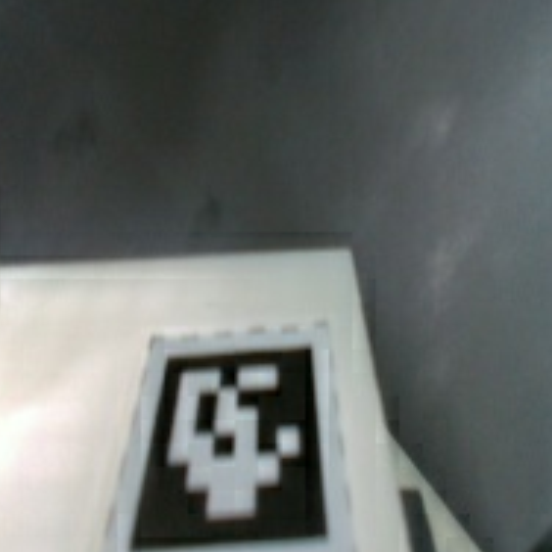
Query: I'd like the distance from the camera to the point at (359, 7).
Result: 12.9 centimeters
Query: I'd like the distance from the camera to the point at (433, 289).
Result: 15.3 centimeters
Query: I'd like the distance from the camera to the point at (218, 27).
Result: 13.1 centimeters
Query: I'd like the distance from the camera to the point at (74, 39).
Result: 13.2 centimeters
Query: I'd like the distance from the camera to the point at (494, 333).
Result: 15.8 centimeters
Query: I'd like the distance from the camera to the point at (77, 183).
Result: 14.3 centimeters
